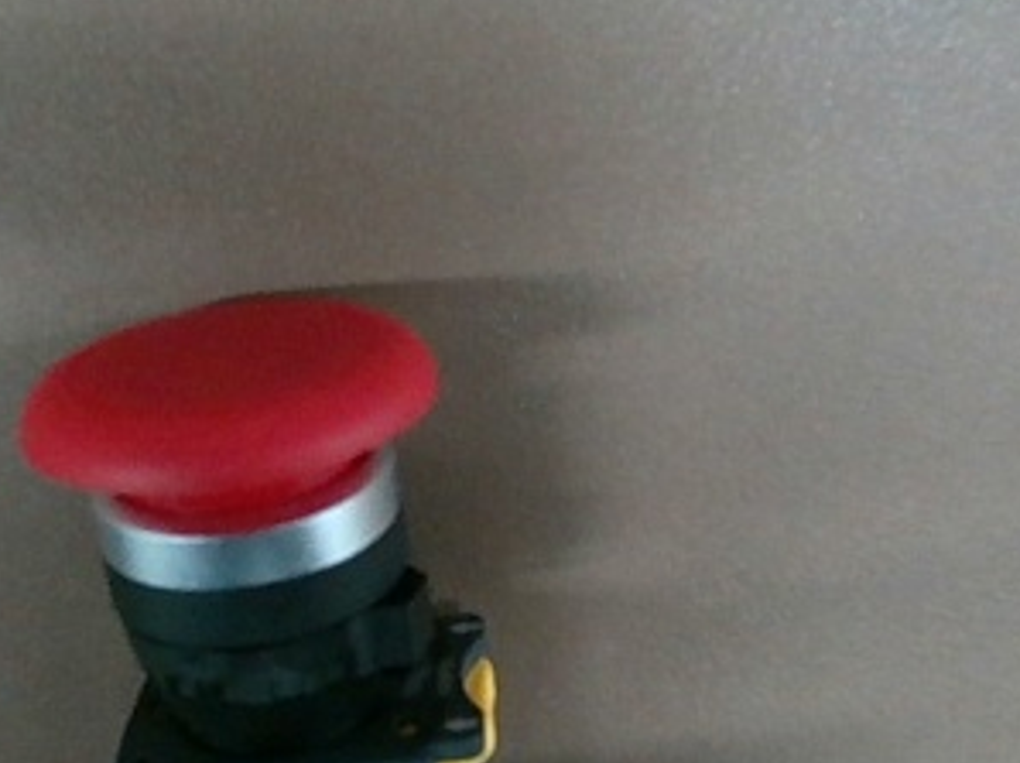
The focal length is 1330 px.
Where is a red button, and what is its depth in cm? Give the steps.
Position in the image: (227, 415)
Edges: (25, 415), (422, 415)
Apparent size = 422 - 25 = 397 px
True size ≈ 3.7 cm
Depth = focal length · true size / apparent size = 1330 · 3.7 / 397 = 12.4 cm
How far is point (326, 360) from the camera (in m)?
0.126
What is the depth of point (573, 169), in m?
0.136
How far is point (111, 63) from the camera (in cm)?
13.4
